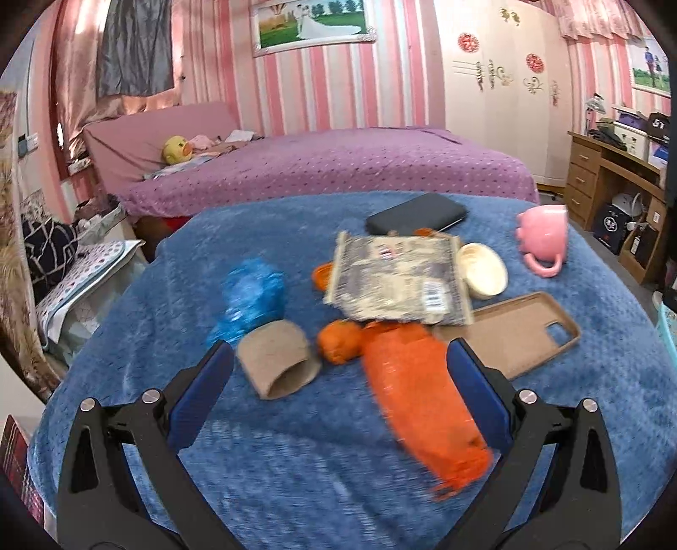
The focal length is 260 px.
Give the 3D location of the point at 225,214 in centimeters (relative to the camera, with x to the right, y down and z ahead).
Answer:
(-20.8, -10.2, 44.6)

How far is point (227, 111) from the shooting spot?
240.1 cm

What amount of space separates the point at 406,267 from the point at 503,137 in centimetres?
255.9

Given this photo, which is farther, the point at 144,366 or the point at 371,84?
the point at 371,84

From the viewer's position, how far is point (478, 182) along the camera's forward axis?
890mm

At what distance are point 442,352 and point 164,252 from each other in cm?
39.8

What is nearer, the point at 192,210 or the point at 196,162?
the point at 192,210

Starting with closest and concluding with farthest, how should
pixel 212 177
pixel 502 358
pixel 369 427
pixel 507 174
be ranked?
pixel 369 427 → pixel 502 358 → pixel 507 174 → pixel 212 177

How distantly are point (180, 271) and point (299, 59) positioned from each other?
9.661 feet

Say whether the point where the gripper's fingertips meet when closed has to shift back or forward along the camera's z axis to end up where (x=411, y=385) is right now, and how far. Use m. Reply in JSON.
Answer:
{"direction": "forward", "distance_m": 0.026}

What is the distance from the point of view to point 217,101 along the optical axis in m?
2.227

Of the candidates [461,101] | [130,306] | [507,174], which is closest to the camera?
[130,306]

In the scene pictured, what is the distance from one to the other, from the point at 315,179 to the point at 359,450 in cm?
95.1

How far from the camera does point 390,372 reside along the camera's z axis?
0.170 meters

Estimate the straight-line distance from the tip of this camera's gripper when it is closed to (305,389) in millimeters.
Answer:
74

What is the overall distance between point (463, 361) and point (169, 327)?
26.5cm

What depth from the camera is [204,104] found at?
78.60 inches

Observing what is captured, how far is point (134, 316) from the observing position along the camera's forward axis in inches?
9.39

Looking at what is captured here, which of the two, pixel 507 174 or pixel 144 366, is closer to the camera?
pixel 144 366

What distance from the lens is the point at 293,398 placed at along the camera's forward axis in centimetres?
16.9

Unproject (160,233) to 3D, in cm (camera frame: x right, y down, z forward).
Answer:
(-93.2, -18.7, 113.9)

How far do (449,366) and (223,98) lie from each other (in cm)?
340.3

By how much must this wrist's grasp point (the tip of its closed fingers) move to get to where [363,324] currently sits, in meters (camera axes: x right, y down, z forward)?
(0.020, 0.010, 0.078)

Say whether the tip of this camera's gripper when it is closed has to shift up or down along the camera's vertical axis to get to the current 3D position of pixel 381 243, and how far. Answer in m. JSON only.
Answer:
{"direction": "up", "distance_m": 0.061}

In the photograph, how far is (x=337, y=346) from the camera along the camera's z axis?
0.609 feet

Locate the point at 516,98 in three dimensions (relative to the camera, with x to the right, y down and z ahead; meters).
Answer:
(1.688, -1.616, 1.632)

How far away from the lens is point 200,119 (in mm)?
1918
